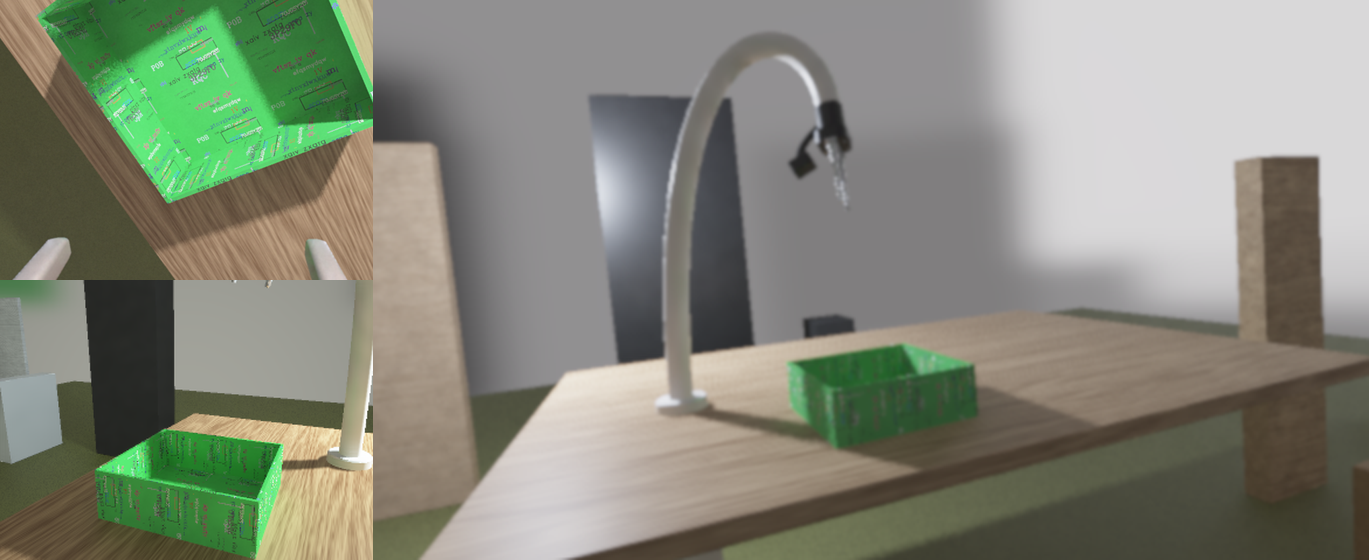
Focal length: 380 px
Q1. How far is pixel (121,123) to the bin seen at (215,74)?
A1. about 116 millimetres

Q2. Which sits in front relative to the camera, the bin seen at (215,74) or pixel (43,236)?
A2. the bin seen at (215,74)

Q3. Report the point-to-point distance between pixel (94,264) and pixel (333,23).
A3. about 1630 millimetres

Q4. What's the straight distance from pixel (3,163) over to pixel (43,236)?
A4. about 379 millimetres

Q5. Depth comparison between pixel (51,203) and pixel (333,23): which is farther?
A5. pixel (51,203)

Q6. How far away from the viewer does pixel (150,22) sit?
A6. about 422 millimetres

